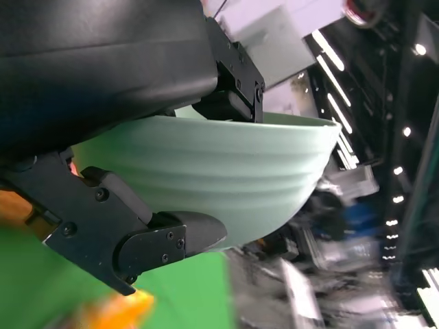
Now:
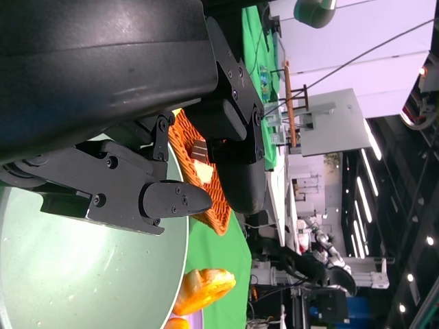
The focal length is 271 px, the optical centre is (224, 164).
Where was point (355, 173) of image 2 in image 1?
[325, 91]
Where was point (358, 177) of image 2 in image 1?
[328, 94]
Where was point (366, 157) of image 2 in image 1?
[331, 72]
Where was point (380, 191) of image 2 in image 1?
[352, 100]
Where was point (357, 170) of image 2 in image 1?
[326, 87]
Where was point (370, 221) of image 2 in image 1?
[350, 132]
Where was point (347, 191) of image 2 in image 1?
[322, 111]
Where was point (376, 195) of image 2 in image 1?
[349, 105]
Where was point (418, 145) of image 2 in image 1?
[373, 43]
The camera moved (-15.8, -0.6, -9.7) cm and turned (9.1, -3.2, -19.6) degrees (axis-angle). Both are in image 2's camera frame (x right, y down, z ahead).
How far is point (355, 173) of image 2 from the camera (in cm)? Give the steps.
Match in image 1: (325, 91)
Lens distortion: small
Corrected for the turn = (325, 91) rotated by (-9.1, 3.2, 19.6) degrees = (352, 174)
Parallax in x = 352 − 355 = -3 px, too small to triangulate
Estimated depth ≈ 556.3 cm
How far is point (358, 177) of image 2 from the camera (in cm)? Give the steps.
Match in image 1: (328, 94)
Lens distortion: small
Corrected for the turn = (328, 94) rotated by (-9.1, 3.2, 19.6) degrees = (354, 178)
Parallax in x = 354 − 358 = -4 px, too small to triangulate
Estimated depth ≈ 552.3 cm
